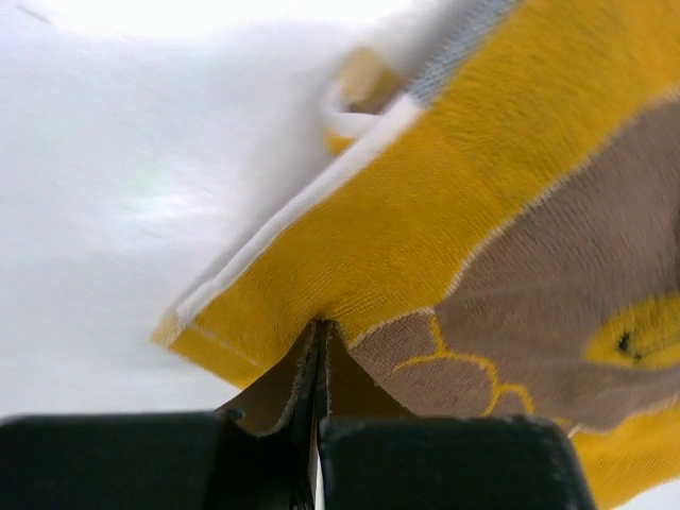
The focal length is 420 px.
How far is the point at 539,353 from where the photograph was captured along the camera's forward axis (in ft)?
0.525

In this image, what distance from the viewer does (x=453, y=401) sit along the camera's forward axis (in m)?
0.167

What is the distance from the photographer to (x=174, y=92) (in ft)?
0.377

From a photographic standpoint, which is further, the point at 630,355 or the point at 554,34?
the point at 630,355

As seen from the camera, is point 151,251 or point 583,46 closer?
point 583,46

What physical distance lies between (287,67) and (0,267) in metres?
0.112

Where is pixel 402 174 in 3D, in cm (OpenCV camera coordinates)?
(1.7, -2.5, 12.6)

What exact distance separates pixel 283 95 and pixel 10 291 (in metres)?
0.112

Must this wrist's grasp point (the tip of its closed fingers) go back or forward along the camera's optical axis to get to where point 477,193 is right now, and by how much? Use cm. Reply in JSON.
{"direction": "back", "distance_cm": 2.0}

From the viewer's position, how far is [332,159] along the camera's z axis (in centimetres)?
12.7

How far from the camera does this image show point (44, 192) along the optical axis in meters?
0.124

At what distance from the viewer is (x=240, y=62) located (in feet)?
0.371

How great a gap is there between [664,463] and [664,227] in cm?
13.1

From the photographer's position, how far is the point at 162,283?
14.0 centimetres

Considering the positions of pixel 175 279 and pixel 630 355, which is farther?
pixel 630 355

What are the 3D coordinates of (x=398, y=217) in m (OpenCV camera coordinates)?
(0.016, -0.013, 0.131)

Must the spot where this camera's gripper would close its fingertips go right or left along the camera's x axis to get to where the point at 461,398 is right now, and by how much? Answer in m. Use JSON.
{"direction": "right", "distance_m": 0.055}

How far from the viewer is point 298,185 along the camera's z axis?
0.425 feet

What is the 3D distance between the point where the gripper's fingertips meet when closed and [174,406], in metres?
0.071

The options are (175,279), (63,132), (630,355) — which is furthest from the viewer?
(630,355)

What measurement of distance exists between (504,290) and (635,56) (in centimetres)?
7.9

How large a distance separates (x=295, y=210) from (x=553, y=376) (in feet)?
0.406

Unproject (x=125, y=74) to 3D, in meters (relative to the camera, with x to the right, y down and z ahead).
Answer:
(-0.060, -0.050, 0.112)

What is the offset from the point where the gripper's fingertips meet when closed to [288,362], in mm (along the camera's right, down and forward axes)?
(-6, 2, -45)

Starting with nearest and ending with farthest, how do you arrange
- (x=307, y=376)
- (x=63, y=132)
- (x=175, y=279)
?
(x=307, y=376), (x=63, y=132), (x=175, y=279)

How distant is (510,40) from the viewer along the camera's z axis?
0.366 ft
